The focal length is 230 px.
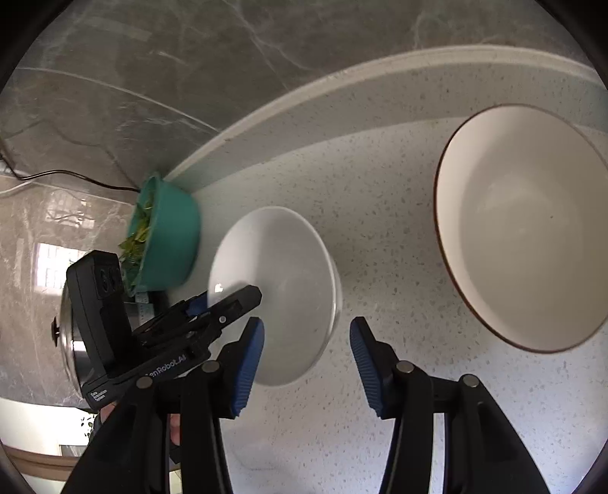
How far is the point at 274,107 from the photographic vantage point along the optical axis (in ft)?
0.536

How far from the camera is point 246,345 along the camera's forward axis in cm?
9.1

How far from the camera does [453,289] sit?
0.125 m

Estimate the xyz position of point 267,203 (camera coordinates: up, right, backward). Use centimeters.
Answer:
(6.1, -3.8, -23.7)

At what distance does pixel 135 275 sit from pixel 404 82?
386mm

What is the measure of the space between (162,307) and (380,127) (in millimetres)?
410

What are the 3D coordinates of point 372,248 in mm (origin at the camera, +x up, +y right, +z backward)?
(10, 49, -162)

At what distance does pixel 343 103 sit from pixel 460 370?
0.202 metres

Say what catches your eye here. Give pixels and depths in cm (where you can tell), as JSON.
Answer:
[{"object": "white bowl", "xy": [281, 288]}, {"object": "bench", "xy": [380, 212], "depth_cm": 16.2}, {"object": "glossy marble wall", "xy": [57, 262]}]

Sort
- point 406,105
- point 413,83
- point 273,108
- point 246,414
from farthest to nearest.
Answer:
1. point 246,414
2. point 273,108
3. point 406,105
4. point 413,83

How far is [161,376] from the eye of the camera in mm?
112

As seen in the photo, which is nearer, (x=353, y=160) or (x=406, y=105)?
(x=406, y=105)

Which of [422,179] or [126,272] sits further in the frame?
[126,272]

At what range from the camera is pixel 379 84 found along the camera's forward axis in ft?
0.390

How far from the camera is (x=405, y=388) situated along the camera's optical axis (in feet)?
0.207

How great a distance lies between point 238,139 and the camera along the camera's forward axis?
0.671 ft

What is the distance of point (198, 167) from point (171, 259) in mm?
127

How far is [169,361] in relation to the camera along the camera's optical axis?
0.119 metres
